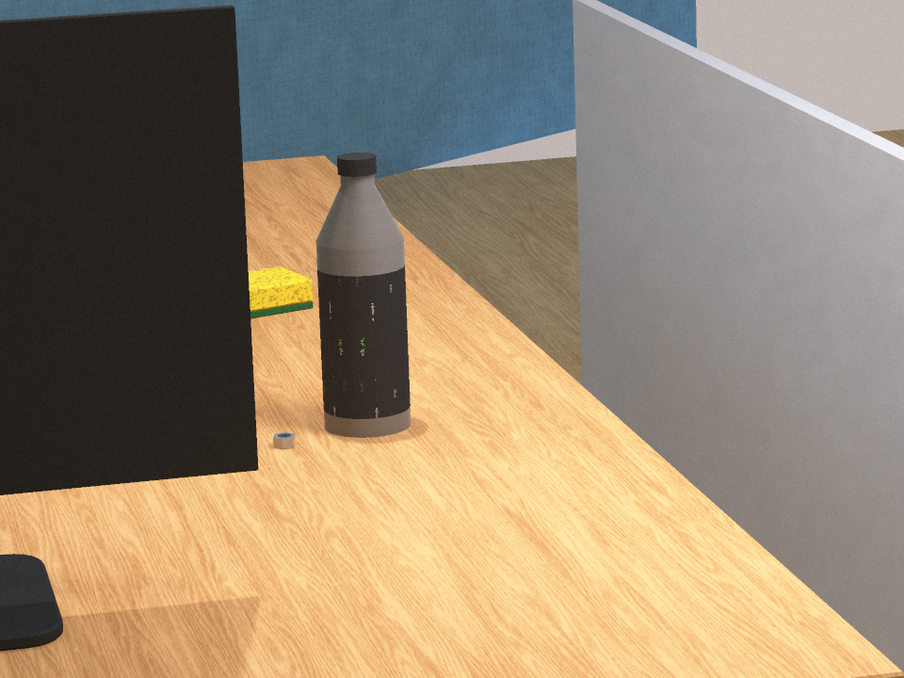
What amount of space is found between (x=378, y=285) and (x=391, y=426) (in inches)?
4.44

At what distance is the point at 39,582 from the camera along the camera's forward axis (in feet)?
6.99

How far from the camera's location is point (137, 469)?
6.906 feet

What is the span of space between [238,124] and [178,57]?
0.193 ft

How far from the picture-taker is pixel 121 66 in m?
2.04

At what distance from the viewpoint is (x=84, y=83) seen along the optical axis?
6.680 feet

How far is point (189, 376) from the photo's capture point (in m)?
2.10

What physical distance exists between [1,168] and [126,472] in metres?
0.22

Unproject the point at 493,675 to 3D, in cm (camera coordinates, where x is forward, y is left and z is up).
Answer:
(195.9, -2.6, -20.6)

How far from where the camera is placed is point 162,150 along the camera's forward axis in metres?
2.06

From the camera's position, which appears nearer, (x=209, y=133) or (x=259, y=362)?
(x=209, y=133)

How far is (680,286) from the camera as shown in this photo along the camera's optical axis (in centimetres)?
330.1

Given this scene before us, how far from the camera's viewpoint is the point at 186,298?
6.840 ft

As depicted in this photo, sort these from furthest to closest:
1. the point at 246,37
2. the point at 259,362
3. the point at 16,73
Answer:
the point at 246,37 > the point at 259,362 > the point at 16,73

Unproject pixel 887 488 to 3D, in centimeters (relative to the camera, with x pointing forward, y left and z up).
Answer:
(277.1, -37.7, -12.9)

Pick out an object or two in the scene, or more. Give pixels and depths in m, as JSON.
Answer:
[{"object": "bottle", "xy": [363, 309], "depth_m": 2.444}]

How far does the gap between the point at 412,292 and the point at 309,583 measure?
0.81 meters

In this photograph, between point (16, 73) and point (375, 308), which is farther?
point (375, 308)
